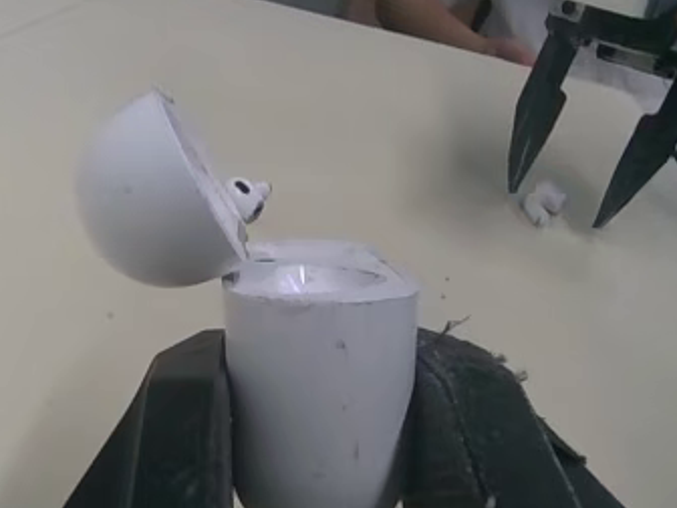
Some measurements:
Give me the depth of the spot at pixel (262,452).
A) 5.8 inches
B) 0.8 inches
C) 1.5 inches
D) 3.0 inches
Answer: D
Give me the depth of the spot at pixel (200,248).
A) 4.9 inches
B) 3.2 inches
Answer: B
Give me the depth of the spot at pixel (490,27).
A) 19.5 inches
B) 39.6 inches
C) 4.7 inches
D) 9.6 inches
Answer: B
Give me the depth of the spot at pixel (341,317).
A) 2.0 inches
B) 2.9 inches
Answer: B
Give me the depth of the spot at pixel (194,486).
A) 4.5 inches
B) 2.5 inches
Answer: B
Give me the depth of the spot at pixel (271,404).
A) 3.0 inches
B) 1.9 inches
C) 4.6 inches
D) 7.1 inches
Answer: A
